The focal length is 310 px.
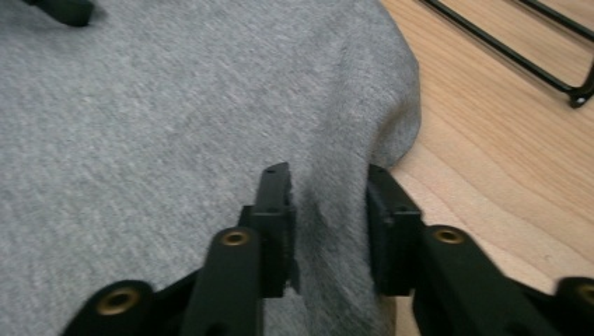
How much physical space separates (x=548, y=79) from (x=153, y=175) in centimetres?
16.0

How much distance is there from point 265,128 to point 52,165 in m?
0.077

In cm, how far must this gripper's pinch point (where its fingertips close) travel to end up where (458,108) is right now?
6.9

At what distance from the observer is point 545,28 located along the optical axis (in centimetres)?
13.9

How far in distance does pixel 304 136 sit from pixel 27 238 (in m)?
0.095

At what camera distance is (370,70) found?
0.101 metres

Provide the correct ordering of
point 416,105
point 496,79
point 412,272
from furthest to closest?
point 496,79
point 416,105
point 412,272

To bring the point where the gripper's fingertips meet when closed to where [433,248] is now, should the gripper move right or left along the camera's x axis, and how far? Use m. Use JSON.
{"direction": "right", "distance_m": 0.020}

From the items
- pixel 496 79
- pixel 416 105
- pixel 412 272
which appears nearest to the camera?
pixel 412 272

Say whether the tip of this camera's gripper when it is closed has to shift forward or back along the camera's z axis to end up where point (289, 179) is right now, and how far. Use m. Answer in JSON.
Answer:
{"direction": "back", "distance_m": 0.021}

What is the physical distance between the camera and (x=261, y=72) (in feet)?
0.405

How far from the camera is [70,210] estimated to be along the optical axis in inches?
3.91

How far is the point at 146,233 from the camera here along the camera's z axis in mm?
96

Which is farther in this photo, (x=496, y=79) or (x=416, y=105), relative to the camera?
(x=496, y=79)

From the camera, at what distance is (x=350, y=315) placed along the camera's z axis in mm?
76

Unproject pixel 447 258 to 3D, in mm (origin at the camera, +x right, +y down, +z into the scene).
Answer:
(30, 18, 60)

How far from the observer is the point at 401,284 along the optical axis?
7.2 centimetres

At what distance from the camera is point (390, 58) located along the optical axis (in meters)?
0.105

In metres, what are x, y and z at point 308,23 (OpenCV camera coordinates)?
(0.006, -0.065, 0.136)

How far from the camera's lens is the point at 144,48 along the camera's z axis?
0.446ft

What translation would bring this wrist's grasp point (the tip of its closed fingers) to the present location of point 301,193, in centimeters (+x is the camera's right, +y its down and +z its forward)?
(-0.7, 0.0, -1.6)

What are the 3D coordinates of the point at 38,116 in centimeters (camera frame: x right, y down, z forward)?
(-10.3, -2.1, 12.1)

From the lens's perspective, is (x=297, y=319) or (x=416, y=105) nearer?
(x=297, y=319)

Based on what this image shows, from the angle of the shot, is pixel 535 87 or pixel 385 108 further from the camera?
pixel 535 87

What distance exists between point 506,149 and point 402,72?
0.055 metres

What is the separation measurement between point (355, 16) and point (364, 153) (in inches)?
3.14

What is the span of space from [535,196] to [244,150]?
0.350 ft
